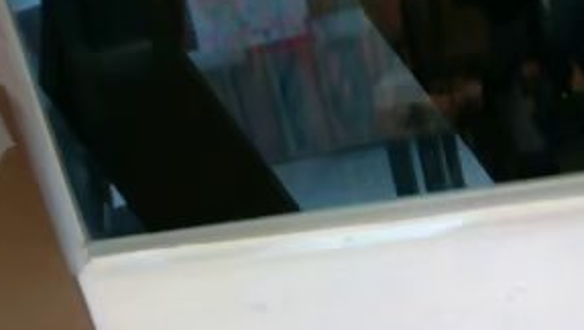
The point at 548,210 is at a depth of 64.4 cm.
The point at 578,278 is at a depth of 65.5 cm.
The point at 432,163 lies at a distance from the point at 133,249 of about 36.8 cm.
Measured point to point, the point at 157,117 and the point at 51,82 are 15.1 cm apart.
